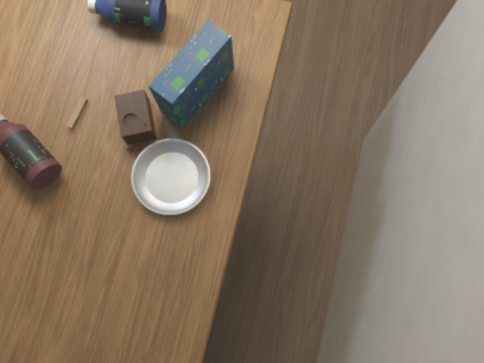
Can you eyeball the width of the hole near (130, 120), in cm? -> 2.7 centimetres
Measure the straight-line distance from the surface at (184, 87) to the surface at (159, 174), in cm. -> 17.3 centimetres
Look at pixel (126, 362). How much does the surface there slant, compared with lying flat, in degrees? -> 0°
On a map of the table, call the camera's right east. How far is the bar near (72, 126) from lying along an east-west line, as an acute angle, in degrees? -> 67°
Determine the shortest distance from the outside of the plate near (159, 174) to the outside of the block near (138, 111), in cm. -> 1.0 centimetres
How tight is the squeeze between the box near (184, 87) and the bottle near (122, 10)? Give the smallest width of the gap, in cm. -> 9.7 centimetres
